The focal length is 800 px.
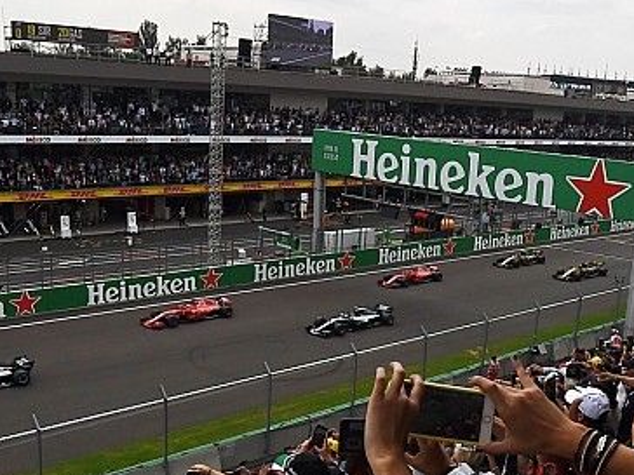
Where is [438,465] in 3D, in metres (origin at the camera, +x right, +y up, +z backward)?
(0.46, -0.87, -3.00)

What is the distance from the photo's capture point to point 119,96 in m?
46.1

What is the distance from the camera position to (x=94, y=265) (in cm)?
3318

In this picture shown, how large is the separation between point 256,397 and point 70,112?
2900 cm

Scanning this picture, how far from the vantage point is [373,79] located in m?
55.5

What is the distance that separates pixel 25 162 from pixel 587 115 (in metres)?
50.9

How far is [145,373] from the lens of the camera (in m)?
20.5

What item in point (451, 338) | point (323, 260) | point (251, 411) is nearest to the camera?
point (251, 411)

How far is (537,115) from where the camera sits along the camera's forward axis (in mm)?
67985

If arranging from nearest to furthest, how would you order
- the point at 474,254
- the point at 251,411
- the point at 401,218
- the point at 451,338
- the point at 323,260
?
1. the point at 251,411
2. the point at 451,338
3. the point at 323,260
4. the point at 474,254
5. the point at 401,218

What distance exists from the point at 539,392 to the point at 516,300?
93.6 feet

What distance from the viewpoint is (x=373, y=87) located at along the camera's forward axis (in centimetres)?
5458

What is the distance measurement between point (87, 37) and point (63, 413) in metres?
34.7

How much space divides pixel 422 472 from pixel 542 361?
15.3 metres

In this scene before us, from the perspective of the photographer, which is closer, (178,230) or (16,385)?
(16,385)

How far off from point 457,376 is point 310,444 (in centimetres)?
896

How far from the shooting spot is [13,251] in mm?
35550

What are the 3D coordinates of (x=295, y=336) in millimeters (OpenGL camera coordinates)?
(-650, -2985, -23903)

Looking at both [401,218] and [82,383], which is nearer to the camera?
[82,383]

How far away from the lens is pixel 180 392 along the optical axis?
1905 cm

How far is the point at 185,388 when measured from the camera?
63.6 feet

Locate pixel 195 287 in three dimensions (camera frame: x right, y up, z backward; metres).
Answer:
(-4.20, -1.77, -27.81)
